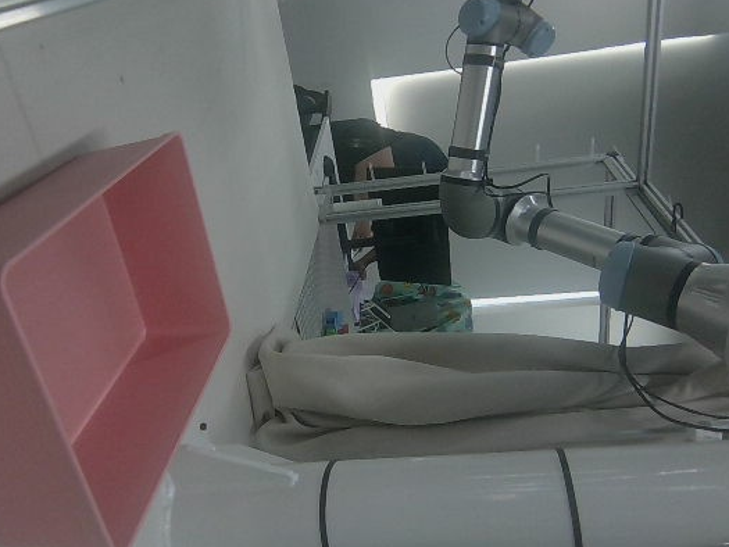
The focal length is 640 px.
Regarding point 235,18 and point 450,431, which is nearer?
point 450,431

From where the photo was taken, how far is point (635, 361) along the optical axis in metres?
1.13

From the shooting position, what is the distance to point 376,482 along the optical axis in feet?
2.34

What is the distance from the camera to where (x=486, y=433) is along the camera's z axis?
3.537ft

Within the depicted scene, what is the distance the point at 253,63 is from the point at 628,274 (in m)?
0.84

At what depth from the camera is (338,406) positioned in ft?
3.50

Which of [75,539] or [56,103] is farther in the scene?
[56,103]

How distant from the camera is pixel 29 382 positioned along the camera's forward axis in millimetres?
383

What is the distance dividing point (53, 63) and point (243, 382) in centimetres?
62.6

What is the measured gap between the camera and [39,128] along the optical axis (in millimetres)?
567

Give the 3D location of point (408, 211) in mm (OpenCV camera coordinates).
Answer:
(131, -183, 1889)

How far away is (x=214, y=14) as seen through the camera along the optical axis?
1.10 metres

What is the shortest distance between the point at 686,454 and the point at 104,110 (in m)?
0.72

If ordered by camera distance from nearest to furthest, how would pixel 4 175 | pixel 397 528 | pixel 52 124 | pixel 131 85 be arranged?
1. pixel 4 175
2. pixel 52 124
3. pixel 397 528
4. pixel 131 85

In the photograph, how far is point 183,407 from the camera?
0.60m

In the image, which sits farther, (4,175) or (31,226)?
(4,175)

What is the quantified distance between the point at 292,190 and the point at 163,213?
925mm

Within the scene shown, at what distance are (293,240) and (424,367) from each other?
567 millimetres

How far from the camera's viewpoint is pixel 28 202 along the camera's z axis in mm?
480

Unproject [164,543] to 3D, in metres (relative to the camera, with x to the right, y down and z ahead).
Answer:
(-0.221, 0.299, 0.708)

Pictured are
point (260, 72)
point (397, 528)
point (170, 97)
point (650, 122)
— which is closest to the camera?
point (397, 528)

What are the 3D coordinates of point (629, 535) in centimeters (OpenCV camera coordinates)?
(26.5, 26.2, 65.8)

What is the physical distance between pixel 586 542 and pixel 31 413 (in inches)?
21.21
